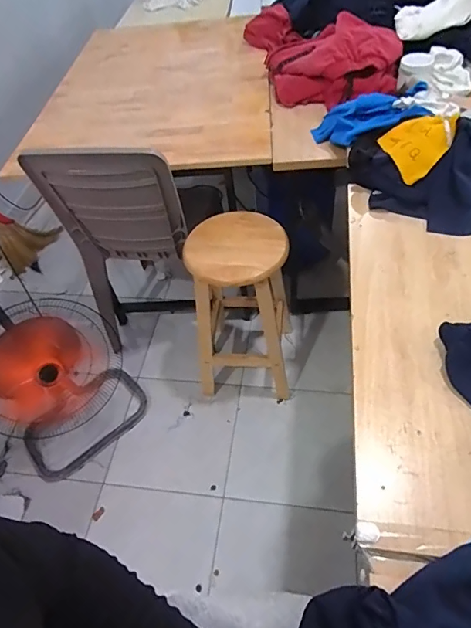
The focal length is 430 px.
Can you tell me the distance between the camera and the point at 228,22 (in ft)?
7.886

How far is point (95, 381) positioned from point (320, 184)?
111.6 centimetres

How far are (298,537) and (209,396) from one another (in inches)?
22.17

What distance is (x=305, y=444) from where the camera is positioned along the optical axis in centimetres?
150.7

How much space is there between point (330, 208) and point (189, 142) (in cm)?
58.5

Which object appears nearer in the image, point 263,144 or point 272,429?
point 263,144

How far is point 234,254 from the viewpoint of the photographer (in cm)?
121.0

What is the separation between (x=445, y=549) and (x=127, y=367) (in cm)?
142.3

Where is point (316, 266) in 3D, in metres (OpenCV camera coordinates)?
(0.330, -0.191, 1.752)

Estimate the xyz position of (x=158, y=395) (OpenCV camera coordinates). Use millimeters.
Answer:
(-296, 315, 1684)

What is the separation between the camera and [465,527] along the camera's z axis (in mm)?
542

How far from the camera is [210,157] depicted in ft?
4.079

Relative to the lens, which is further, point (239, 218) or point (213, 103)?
point (213, 103)

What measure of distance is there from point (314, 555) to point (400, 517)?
32.60 inches

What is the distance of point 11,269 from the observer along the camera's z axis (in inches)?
96.54

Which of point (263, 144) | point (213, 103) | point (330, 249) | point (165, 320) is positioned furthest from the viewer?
point (165, 320)

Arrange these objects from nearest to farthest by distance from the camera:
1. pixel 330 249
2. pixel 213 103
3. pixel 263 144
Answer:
pixel 263 144 → pixel 213 103 → pixel 330 249

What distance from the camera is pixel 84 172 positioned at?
1.168 meters

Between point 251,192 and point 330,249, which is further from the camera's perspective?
point 251,192

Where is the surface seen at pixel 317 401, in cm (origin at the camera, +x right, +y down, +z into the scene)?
(29.9, 31.6, 157.6)

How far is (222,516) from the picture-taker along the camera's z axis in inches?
54.13

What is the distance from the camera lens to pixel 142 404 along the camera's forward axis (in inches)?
64.98

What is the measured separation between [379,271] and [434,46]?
994 mm
